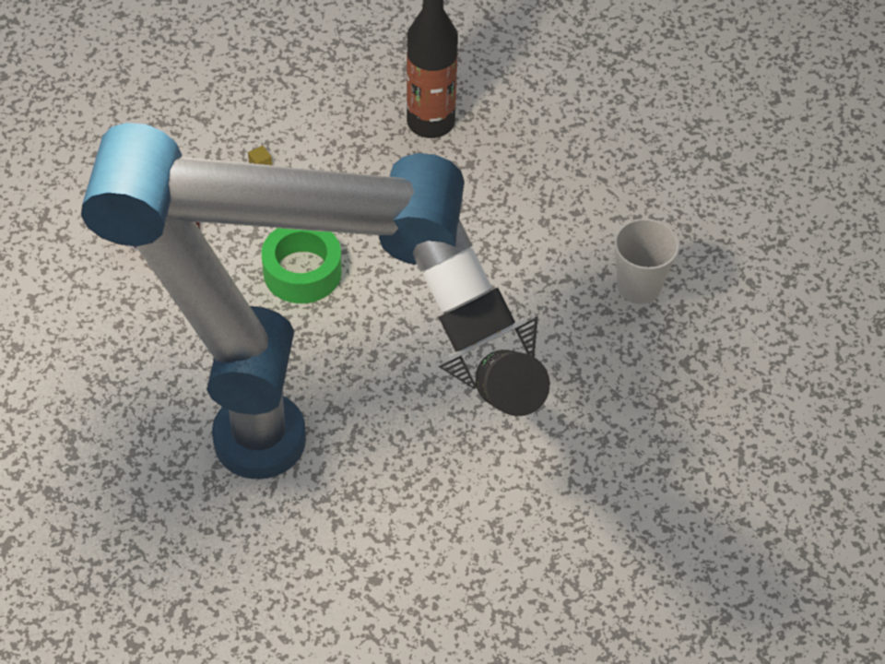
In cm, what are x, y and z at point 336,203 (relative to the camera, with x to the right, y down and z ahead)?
(-12.8, -15.6, 231.2)

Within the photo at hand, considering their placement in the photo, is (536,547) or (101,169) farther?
(536,547)

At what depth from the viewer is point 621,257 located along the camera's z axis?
269.9 centimetres

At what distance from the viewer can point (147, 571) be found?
2.51m

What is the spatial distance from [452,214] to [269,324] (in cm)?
27.9

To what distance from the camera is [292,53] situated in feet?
10.03

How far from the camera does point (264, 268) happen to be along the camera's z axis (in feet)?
9.04

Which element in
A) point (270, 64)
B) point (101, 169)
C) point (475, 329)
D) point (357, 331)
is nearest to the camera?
point (101, 169)

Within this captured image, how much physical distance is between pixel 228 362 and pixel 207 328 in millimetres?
73

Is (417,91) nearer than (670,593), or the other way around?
(670,593)

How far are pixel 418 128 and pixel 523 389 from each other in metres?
0.78

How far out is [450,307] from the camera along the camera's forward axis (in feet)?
7.87

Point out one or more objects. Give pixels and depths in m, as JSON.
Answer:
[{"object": "block", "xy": [260, 156], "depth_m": 2.895}, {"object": "bottle", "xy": [513, 382], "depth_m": 2.278}]

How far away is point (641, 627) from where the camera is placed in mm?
2473

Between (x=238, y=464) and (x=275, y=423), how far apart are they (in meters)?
0.08

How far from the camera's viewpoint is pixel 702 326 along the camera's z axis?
2.76 meters

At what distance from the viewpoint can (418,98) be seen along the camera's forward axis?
9.487 feet

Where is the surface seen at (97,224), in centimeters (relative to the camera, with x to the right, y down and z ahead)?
(-39.5, -12.3, 219.0)
